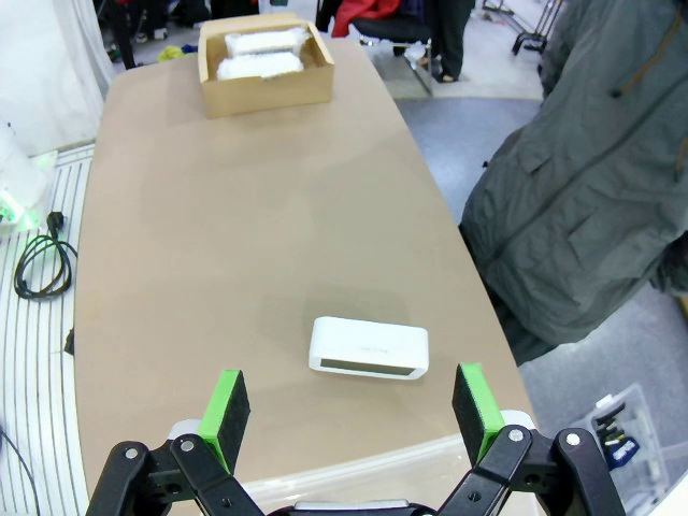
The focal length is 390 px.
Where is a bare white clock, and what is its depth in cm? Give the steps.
Location: (369, 347)
Endpoints: (311, 342), (428, 356)
Size in the image = √((428 - 311)² + (356 - 342)²) = 118 px
Actual size ≈ 13.3 cm
Depth = focal length · actual size / size in the image = 390 · 13.3 / 118 = 44.0 cm
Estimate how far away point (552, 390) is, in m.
1.415
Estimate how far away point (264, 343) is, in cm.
48.7
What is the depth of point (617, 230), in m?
0.441
